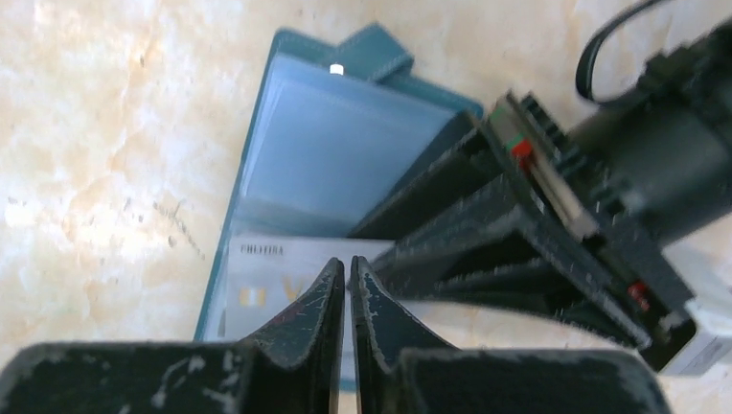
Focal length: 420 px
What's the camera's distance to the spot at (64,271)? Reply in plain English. Relative to the camera, the spot at (64,271) sits at a depth of 17.2 centimetres.
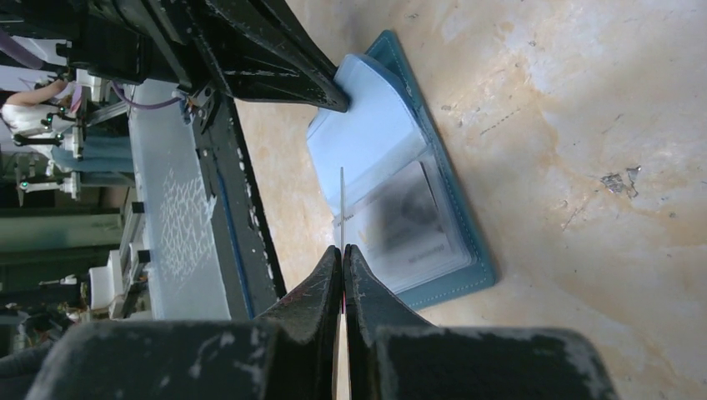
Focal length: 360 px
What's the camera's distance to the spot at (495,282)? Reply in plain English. Relative to the camera, the spot at (495,282) sits at a depth of 17.0 centimetres.
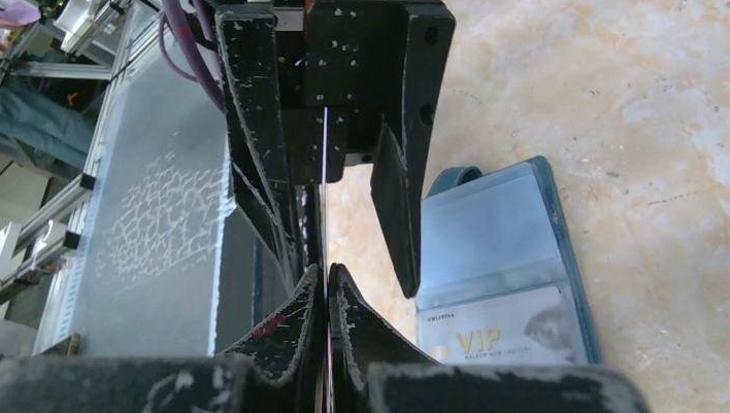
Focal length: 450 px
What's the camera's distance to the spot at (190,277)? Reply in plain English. Relative to the camera, the spot at (190,277) sits at a depth of 48.0 centimetres.
